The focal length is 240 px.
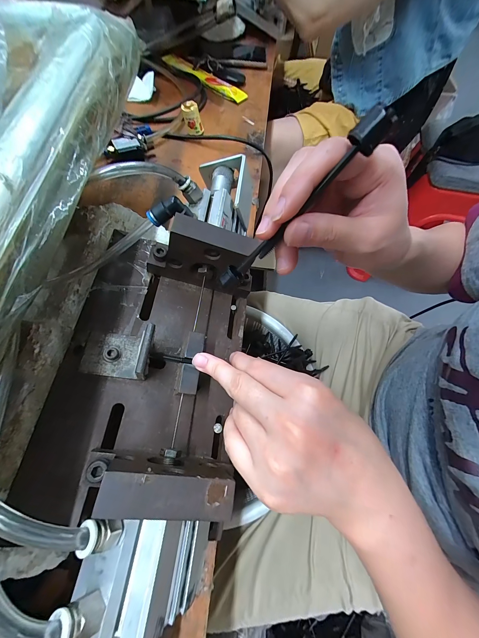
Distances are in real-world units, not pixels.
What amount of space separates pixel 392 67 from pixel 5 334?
0.834 m

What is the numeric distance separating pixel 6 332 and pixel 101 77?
211 mm

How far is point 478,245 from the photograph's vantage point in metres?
0.237

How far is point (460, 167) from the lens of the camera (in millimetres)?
731

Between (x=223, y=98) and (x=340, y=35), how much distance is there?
315 millimetres

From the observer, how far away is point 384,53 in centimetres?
53.0

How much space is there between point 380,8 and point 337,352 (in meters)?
0.651

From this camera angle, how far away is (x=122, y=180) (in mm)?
348

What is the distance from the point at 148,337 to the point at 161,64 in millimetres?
604

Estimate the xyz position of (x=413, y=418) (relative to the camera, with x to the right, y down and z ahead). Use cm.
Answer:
(18.8, 10.8, 25.8)

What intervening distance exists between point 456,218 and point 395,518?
108.2cm

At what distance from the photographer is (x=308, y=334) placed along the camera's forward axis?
435 millimetres

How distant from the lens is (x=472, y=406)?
0.182m

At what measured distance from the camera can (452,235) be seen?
0.264 metres

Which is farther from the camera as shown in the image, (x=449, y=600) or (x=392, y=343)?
(x=392, y=343)

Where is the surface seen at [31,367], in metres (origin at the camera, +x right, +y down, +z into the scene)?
(-0.166, 0.039, 0.191)

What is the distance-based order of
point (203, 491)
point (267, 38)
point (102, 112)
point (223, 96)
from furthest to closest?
point (267, 38)
point (223, 96)
point (102, 112)
point (203, 491)

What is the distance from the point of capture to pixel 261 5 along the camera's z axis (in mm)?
500

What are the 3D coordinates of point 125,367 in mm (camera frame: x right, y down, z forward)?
(-94, 40, 196)

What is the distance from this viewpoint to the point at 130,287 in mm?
224

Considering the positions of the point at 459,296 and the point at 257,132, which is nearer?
the point at 459,296

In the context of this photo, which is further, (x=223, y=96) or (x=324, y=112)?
(x=324, y=112)

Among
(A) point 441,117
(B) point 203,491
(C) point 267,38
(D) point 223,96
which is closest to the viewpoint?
(B) point 203,491
